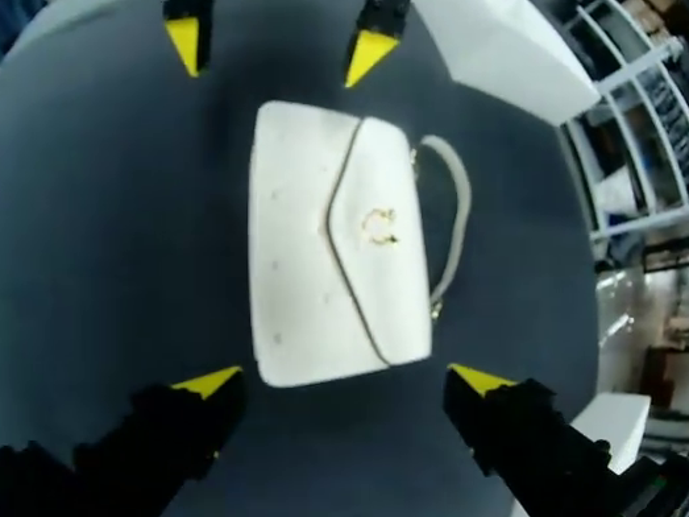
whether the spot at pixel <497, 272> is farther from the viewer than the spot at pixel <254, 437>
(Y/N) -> Y.
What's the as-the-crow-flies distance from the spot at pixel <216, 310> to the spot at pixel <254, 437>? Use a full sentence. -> The direct distance between the spot at pixel <216, 310> and the spot at pixel <254, 437> works out to 113 mm.
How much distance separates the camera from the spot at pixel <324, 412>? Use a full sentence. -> Along the camera's viewing axis, the spot at pixel <324, 412> is 214 mm out.
